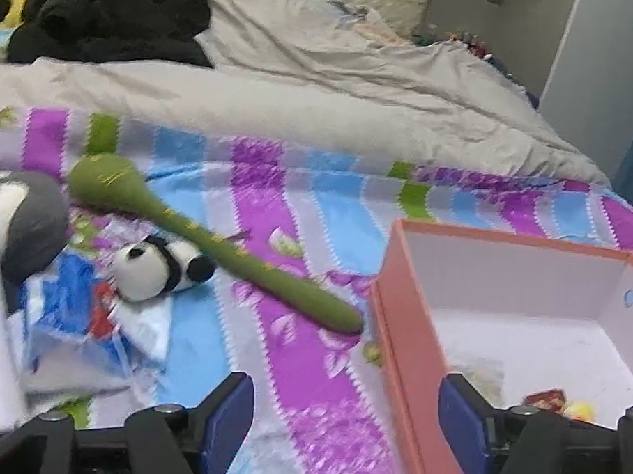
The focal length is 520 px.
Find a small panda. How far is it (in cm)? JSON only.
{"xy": [153, 268], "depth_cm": 50.3}
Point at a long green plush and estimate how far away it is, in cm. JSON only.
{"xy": [106, 183], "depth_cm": 61.7}
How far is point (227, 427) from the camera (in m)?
0.111
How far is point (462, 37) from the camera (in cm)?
213.0
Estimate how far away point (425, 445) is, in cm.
39.4
